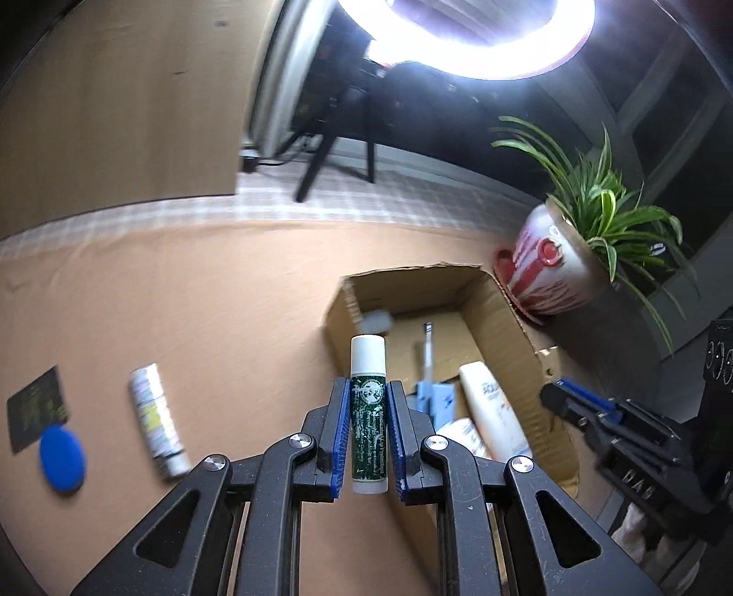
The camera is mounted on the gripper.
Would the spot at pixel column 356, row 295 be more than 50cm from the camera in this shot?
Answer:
no
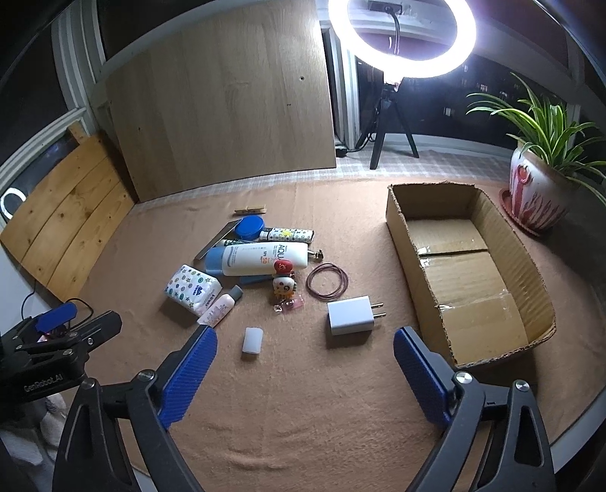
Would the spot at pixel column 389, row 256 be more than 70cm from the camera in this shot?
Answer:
no
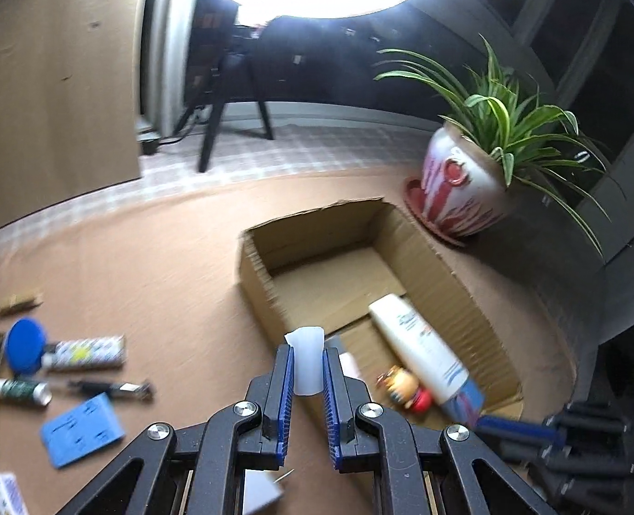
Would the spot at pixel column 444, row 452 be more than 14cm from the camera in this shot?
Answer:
no
